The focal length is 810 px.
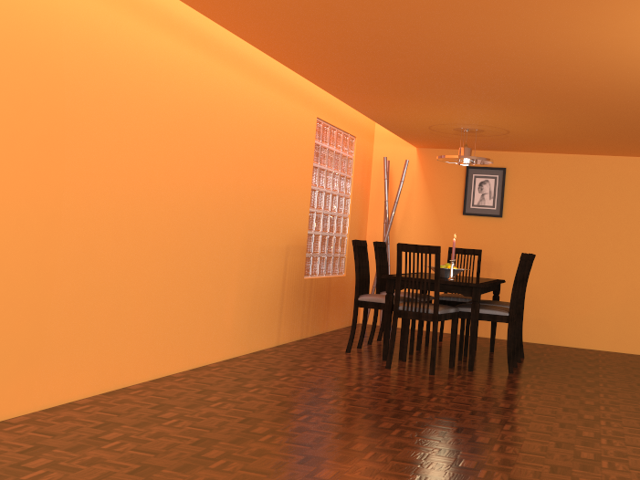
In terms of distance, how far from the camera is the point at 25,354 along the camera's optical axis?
3213 mm

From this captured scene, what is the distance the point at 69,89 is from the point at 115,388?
1413mm

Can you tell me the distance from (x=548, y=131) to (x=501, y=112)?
831 mm

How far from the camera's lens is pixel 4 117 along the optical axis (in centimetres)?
300

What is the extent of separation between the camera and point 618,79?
4086 millimetres

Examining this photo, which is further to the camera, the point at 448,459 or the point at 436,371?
the point at 436,371

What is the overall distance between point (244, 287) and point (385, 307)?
0.98m

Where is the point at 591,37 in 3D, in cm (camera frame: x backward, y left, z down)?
(-335, -113, -84)

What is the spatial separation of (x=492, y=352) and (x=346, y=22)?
365cm

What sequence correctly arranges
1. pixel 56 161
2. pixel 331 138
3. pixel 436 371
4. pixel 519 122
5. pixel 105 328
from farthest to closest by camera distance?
1. pixel 331 138
2. pixel 519 122
3. pixel 436 371
4. pixel 105 328
5. pixel 56 161

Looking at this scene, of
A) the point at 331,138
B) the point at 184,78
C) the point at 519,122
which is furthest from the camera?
the point at 331,138

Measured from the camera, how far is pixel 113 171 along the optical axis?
369cm

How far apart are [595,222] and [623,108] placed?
2.45 meters

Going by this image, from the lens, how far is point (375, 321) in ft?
20.5

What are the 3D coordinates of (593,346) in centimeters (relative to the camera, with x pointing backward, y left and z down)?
(-710, -241, 94)

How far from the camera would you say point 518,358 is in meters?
5.89

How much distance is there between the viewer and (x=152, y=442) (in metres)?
2.98

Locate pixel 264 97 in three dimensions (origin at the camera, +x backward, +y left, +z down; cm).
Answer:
(-523, 36, -92)

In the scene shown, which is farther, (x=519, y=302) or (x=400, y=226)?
(x=400, y=226)

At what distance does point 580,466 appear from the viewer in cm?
309

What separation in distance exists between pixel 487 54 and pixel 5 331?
2.43m

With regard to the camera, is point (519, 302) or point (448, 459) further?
point (519, 302)

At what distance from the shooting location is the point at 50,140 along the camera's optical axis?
3.26m
